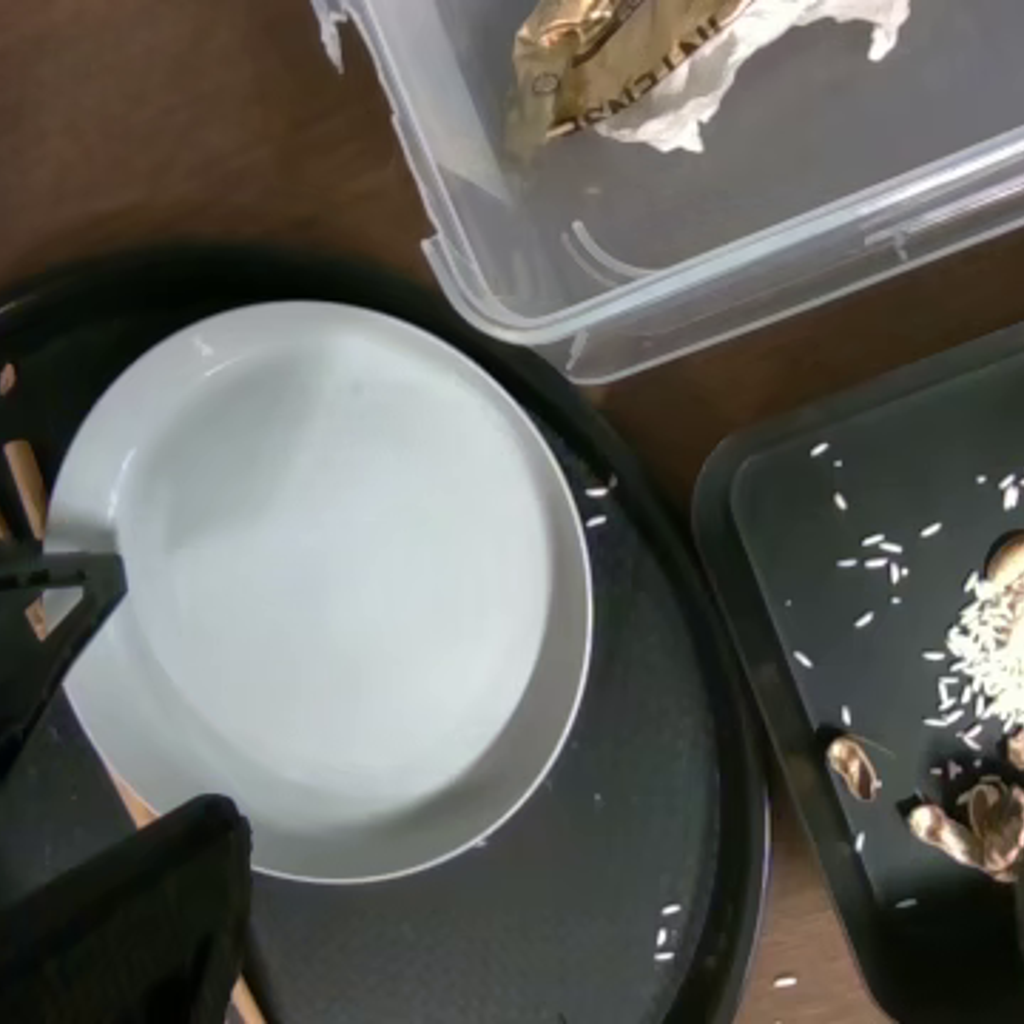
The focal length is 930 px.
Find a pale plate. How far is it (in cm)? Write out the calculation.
Pixel: (331, 669)
Edges: (288, 301), (357, 880)
Span in pixels = √((357 - 288)² + (880 - 301)²) = 583 px
Actual span ≈ 19.0 cm
Depth = focal length · actual span / span in pixels = 930 · 19.0 / 583 = 30.3 cm
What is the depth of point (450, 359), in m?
0.284
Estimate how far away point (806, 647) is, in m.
0.292
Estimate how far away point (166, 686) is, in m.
0.322
